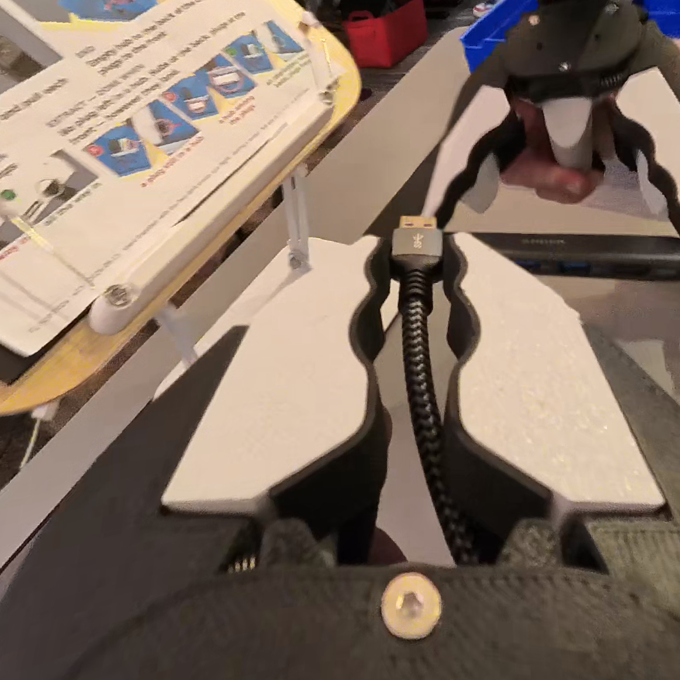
Q1. What depth does the camera see the spot at pixel x=615, y=88 at (cm)?
A1. ~21.2 centimetres

Q2. Between the spot at pixel x=340, y=231 and the spot at pixel x=157, y=206, what's the distance (cm)?
A2. ~25.8 centimetres

Q3. Need depth of the spot at pixel x=157, y=206 from the camera. Answer in cm.
A3. ~27.6 centimetres

Q4. The spot at pixel x=340, y=231 is less than 21 centimetres from camera, true? Answer yes or no.
A4. no

Q5. Depth of the spot at pixel x=372, y=192 from the viewer (cm)?
A5. ~53.3 centimetres

Q6. Please tell me the depth of the spot at pixel x=556, y=477 as seen from the camera. Answer in cm.
A6. ~6.4 centimetres

